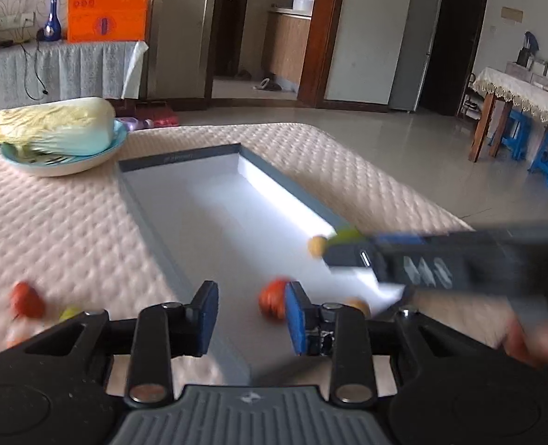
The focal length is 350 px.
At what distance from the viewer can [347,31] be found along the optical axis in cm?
248.2

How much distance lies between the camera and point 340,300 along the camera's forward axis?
12.10 inches

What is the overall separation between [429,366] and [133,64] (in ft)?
5.971

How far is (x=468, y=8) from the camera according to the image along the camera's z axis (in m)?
3.226

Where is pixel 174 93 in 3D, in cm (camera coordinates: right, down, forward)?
(-64.5, -85.0, 211.4)

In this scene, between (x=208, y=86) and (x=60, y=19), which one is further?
(x=208, y=86)

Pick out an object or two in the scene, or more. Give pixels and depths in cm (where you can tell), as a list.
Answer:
- small green fruit (69,313)
- napa cabbage (58,129): 39.8 cm
- red fruit (27,301): 21.0 cm
- long grey box (179,192): 41.4 cm

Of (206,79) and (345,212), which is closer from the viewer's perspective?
(345,212)

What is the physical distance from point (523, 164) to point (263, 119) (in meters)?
2.754

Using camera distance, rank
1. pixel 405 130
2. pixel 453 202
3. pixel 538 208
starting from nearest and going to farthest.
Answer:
pixel 453 202 < pixel 538 208 < pixel 405 130

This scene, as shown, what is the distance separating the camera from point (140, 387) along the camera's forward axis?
60mm

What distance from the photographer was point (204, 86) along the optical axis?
7.199ft

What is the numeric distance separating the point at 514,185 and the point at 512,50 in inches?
83.56

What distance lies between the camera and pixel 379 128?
106.82 inches

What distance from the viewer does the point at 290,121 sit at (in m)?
2.440

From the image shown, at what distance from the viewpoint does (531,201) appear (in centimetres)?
212.2

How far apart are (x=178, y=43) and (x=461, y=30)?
11.525 feet

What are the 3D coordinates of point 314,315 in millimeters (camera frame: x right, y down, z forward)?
(13, 30, 110)
